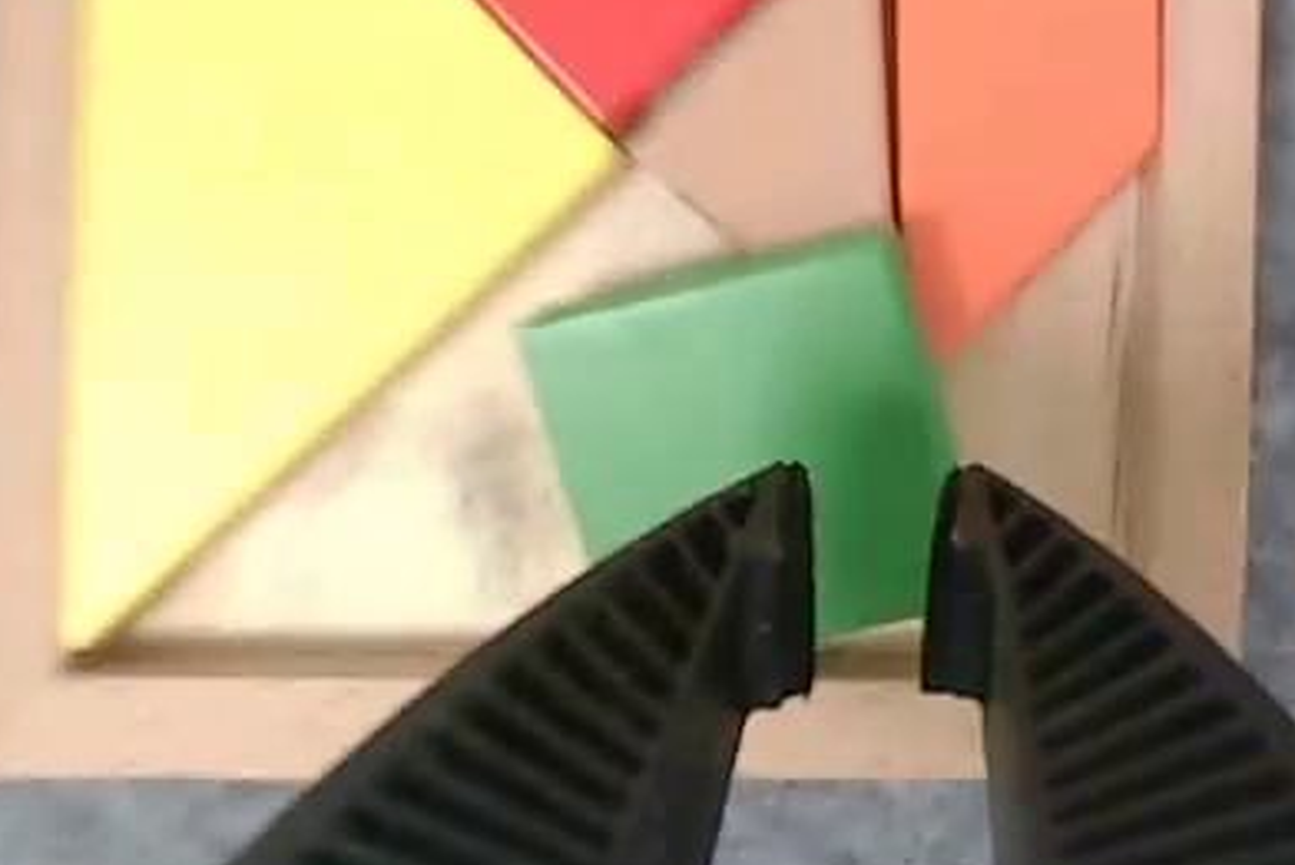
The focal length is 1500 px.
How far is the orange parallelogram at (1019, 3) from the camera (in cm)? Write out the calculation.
Physical size ≈ 2.7 cm
Edge pixels: (892, 3), (1160, 3)
Size in pixels = 1160 − 892 = 268 px
Distance = focal length × physical size ÷ size in pixels = 1500 × 2.7 ÷ 268 = 15.1 cm
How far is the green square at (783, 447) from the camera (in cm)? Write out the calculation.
Physical size ≈ 3.7 cm
Edge pixels: (570, 507), (940, 404)
Size in pixels = √((940 − 570)² + (507 − 404)²) = 384 px
Distance = focal length × physical size ÷ size in pixels = 1500 × 3.7 ÷ 384 = 14.5 cm
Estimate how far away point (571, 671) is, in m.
0.100
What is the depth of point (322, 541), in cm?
15.2
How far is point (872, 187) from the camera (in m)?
0.155
